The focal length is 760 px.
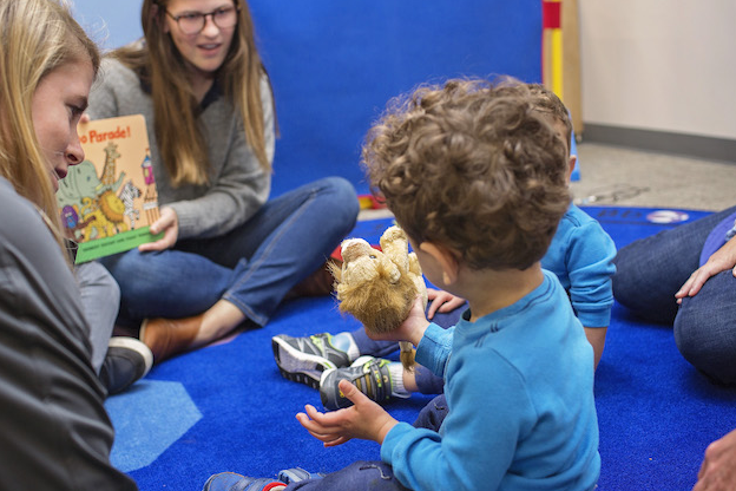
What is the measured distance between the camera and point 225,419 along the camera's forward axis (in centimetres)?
137

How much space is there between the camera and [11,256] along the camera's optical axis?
1.79 feet

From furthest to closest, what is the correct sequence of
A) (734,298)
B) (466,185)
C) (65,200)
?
(65,200) → (734,298) → (466,185)

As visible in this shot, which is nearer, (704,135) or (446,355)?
(446,355)

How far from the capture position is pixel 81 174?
1.63m

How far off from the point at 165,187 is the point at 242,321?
15.7 inches

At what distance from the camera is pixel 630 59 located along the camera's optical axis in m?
3.28

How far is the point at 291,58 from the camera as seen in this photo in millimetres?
2663

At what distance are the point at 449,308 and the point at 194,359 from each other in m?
0.61

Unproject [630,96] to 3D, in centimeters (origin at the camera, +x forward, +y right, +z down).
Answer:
(334, 115, -66)

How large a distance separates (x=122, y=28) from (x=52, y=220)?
5.59 feet

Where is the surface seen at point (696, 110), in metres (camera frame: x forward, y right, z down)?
(3.00, 1.29, -0.53)

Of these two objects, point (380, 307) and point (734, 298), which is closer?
point (380, 307)

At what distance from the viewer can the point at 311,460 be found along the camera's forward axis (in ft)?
3.95

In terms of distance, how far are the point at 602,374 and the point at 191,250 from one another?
1041 millimetres

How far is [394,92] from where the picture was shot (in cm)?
280

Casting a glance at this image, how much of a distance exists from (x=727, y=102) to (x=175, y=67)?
2.09 metres

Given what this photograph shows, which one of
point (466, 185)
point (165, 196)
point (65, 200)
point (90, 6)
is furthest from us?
point (90, 6)

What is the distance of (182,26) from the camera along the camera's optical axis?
5.71ft

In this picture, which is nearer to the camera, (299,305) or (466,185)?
(466,185)

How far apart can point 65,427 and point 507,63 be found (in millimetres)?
2652

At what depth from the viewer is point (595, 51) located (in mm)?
3488

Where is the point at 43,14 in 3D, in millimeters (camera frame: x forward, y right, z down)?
(744, -323, -229)
